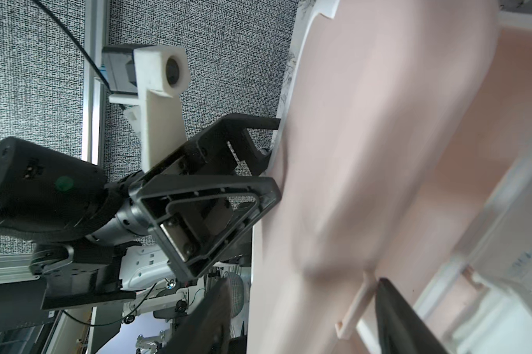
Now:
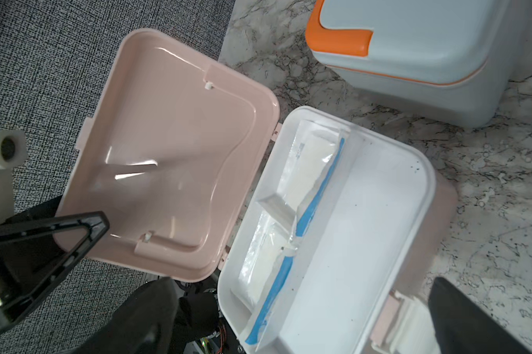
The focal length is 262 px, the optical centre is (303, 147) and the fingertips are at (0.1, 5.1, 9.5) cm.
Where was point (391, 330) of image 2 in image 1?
[463, 324]
